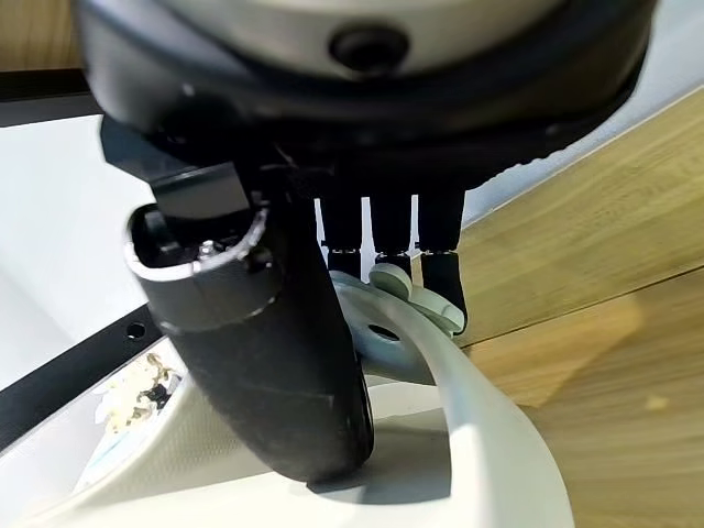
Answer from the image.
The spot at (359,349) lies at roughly 4 inches from the camera.
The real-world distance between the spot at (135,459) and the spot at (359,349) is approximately 3 inches.
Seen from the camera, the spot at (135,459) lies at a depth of 4 inches.
